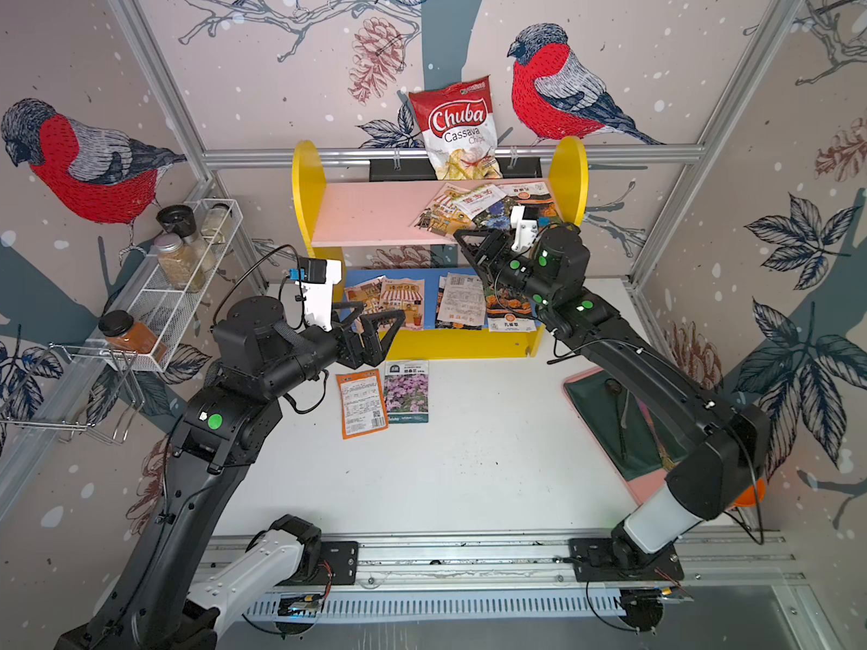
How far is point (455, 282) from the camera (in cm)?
102.2
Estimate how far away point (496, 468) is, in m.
0.867
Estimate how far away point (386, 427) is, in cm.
92.4
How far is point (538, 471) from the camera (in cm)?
86.3
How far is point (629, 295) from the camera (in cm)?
121.5
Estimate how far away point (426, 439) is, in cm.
91.3
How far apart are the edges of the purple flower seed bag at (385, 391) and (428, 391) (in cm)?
10.8
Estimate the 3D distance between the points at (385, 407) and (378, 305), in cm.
24.9
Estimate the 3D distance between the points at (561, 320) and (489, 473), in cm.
45.3
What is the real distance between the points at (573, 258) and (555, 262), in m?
0.028
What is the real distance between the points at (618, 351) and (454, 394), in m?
0.516
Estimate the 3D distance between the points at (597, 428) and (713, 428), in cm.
49.6
